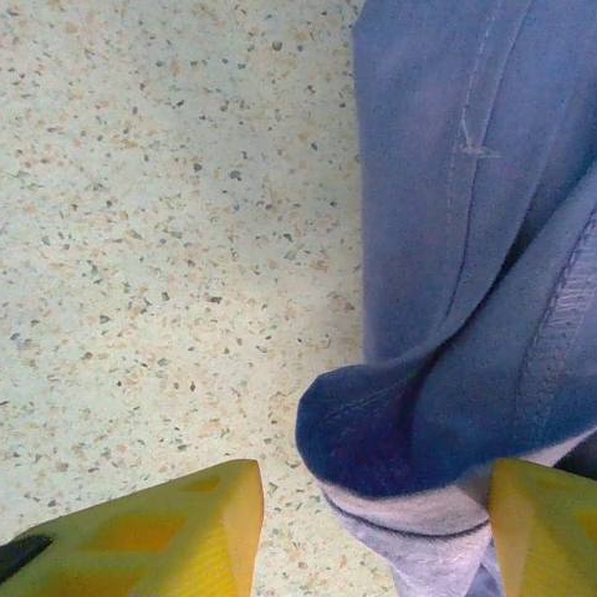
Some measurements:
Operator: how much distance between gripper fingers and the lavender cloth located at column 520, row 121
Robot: I estimate 7.5 cm.
